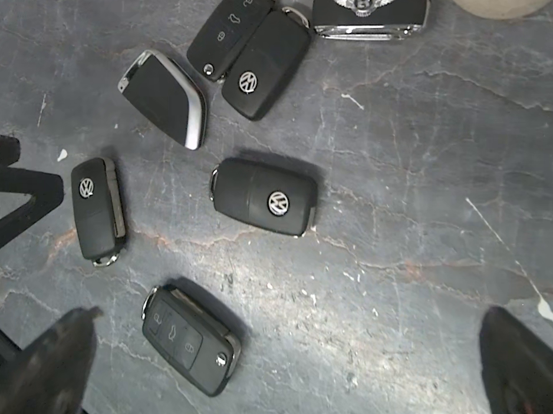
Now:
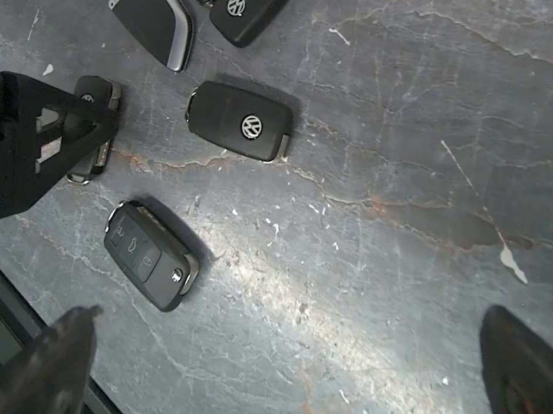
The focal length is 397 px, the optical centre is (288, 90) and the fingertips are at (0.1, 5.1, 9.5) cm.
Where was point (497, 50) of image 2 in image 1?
[509, 105]
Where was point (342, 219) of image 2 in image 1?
[378, 284]
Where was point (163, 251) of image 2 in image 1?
[204, 335]
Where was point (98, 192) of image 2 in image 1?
[128, 276]
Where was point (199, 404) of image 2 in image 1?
out of view
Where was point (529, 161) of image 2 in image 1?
out of view
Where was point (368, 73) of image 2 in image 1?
[385, 136]
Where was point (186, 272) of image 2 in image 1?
[229, 354]
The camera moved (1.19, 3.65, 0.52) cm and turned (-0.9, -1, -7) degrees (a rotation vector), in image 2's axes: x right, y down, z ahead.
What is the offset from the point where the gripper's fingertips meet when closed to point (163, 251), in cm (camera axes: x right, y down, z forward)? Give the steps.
In image 1: (204, 335)
Lens distortion: small, but non-square pixels can throw off triangulation
Depth ~ 23.0 cm
Right of the camera ~ -7.2 cm
Down from the camera ~ 8.7 cm
Offset = (right, down, depth) - fingertips = (-7.2, 8.7, 23.0) - (0.1, 5.1, 9.5) = (-7.3, 3.6, 13.5) cm
Between the fingers? no
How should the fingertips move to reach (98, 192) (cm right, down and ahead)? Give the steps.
In image 1: (128, 276)
Lens distortion: small, but non-square pixels can throw off triangulation
Depth ~ 27.5 cm
Right of the camera ~ -13.2 cm
Down from the camera ~ 6.6 cm
Offset = (right, down, depth) - fingertips = (-13.2, 6.6, 27.5) - (0.1, 5.1, 9.5) = (-13.3, 1.5, 18.0) cm
Between the fingers? no
